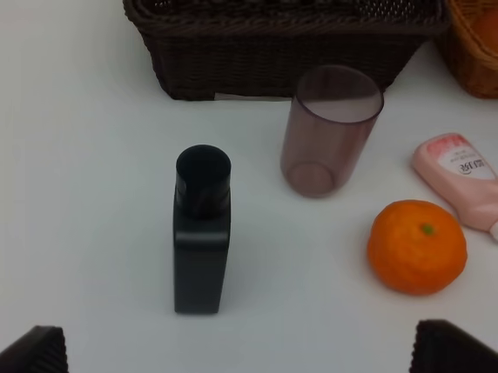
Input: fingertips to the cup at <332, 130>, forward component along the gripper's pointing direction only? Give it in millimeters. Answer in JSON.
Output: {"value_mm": 276}
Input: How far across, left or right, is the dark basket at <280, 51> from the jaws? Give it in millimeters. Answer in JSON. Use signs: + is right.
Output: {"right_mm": 50}
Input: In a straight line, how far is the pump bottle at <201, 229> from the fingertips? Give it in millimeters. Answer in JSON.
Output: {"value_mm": 175}
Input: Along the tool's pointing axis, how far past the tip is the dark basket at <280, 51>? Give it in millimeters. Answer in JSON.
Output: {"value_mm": 392}
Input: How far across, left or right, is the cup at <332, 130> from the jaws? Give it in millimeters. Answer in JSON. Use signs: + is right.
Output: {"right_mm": 77}
